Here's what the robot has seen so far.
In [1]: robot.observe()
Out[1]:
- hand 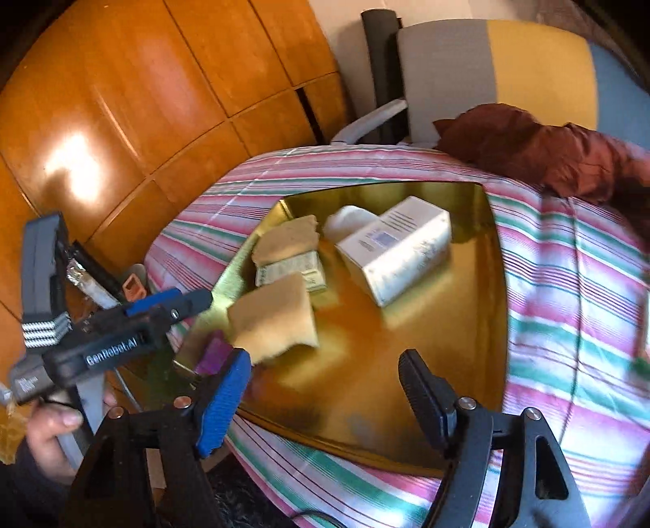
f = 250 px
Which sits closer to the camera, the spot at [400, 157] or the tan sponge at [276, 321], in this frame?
Looks like the tan sponge at [276, 321].
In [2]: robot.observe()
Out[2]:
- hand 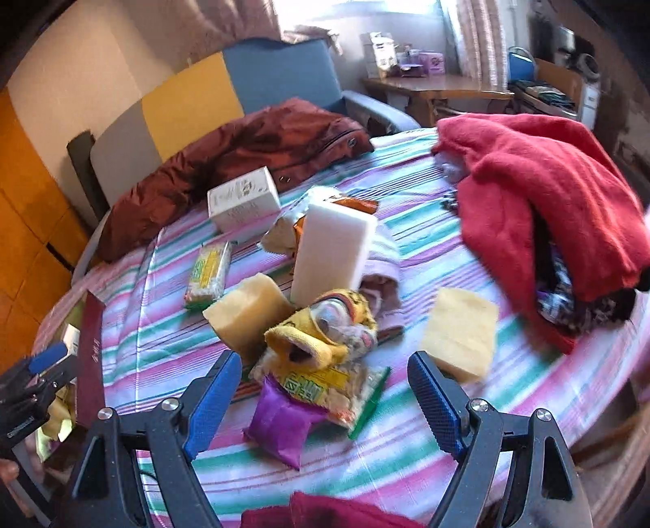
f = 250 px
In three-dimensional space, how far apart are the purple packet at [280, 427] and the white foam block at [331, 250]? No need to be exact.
I get 14 centimetres.
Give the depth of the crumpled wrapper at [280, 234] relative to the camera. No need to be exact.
26 centimetres or so.
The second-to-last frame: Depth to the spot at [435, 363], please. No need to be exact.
Roughly 18 centimetres.
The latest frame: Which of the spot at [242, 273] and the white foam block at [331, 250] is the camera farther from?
The spot at [242, 273] is the more distant one.
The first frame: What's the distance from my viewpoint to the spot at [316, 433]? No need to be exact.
18 centimetres or so.
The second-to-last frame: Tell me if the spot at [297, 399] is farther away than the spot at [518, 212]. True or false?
False
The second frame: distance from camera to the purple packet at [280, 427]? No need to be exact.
Roughly 15 centimetres from the viewpoint.
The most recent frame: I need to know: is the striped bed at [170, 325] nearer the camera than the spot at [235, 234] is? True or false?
True
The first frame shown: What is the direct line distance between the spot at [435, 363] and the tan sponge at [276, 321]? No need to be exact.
Somewhere around 13 centimetres.
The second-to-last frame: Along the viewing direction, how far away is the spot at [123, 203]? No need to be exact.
Close to 62 centimetres.
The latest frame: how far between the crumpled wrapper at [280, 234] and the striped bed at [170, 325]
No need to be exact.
Looks like 18 centimetres.
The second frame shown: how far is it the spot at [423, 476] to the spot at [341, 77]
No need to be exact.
That's roughly 133 centimetres.
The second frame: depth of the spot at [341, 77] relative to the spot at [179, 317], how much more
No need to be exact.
Looks like 59 centimetres.
